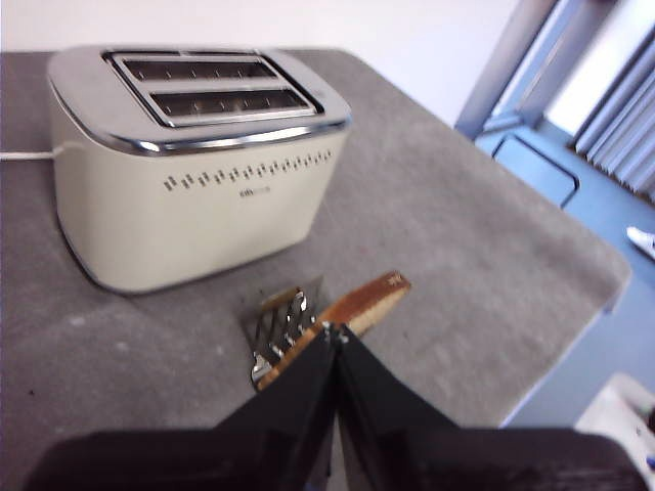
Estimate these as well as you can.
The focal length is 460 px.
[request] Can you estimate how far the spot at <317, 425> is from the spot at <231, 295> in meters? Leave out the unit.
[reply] 0.397
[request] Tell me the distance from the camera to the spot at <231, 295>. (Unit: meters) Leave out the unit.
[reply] 0.479
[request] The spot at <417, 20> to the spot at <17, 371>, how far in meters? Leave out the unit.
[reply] 1.199
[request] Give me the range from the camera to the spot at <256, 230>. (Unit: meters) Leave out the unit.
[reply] 0.460
